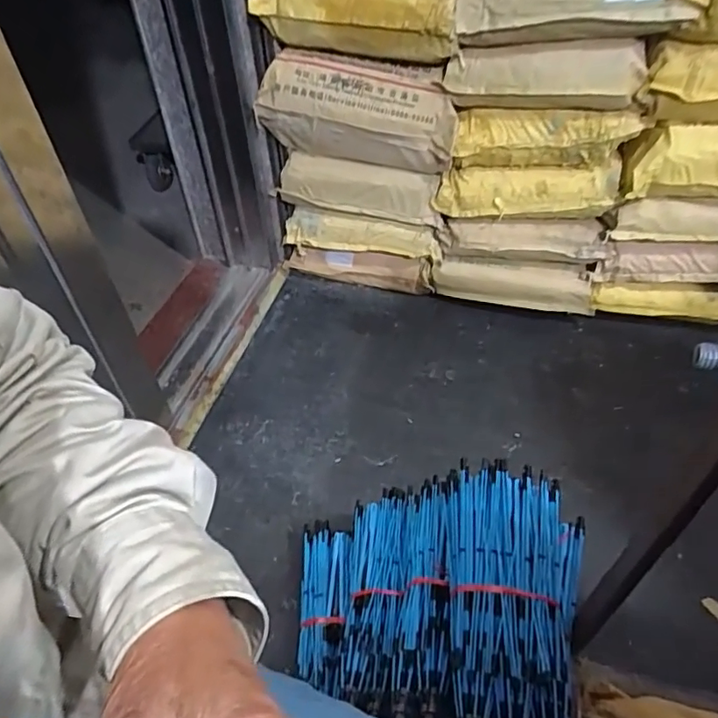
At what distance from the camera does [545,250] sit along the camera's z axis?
130.8cm

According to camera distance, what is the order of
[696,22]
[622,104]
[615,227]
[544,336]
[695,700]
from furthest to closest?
[544,336]
[615,227]
[622,104]
[696,22]
[695,700]

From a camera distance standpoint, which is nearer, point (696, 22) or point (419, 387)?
point (696, 22)

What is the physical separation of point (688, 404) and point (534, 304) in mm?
419

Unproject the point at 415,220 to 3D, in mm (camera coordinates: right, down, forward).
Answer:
(140, -344, 1340)

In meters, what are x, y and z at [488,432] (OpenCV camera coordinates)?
(0.286, 0.164, 1.199)

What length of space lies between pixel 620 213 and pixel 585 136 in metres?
0.185

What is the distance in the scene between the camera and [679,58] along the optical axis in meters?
1.014

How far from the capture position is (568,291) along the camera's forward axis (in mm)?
1348

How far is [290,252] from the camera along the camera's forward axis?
1.511 meters

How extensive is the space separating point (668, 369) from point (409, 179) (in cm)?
74.9

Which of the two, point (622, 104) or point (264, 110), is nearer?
point (622, 104)

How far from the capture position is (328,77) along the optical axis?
117.4 centimetres

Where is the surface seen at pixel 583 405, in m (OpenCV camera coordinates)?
(0.515, 0.107, 1.240)

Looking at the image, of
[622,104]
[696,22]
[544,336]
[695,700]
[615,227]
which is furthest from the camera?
[544,336]

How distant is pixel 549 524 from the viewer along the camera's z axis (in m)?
0.679

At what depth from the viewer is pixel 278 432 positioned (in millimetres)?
1207

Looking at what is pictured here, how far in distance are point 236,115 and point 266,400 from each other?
69.2cm

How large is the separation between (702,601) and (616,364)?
1.751ft

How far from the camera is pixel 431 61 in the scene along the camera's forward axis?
1.145 m

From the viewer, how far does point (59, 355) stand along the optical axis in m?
0.295

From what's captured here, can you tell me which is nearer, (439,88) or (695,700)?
(695,700)

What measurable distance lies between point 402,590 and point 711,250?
3.367 ft
